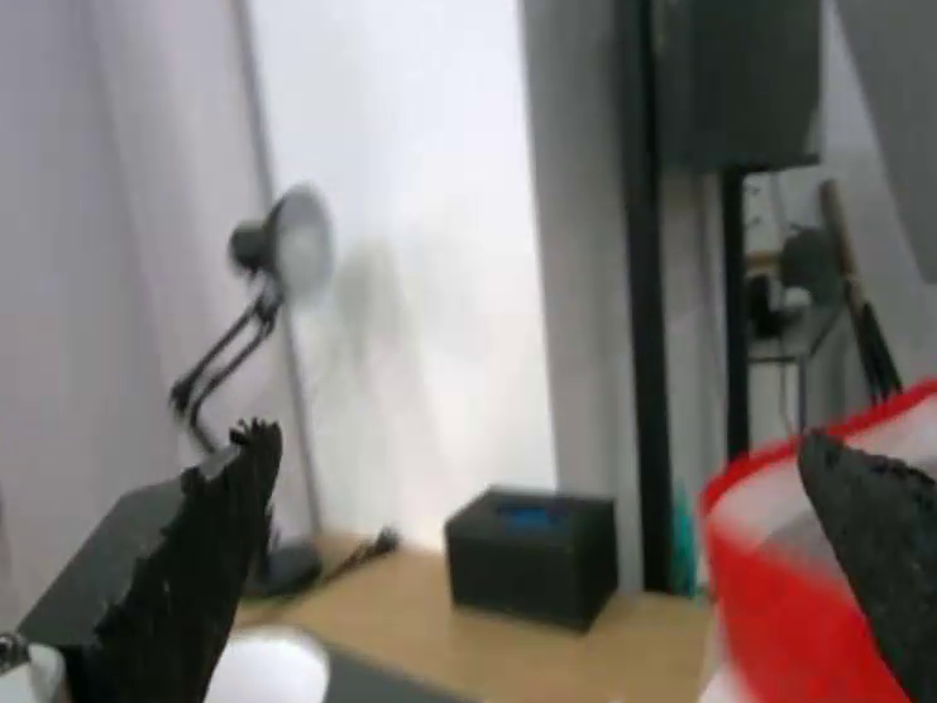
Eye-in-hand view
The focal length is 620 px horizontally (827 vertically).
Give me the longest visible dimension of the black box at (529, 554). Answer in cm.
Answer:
About 22.7 centimeters
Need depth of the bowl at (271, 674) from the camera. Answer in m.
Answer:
About 0.615 meters
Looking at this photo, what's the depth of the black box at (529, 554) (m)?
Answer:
About 0.767 meters
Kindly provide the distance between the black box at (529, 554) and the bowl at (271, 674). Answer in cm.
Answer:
About 31.7 centimeters
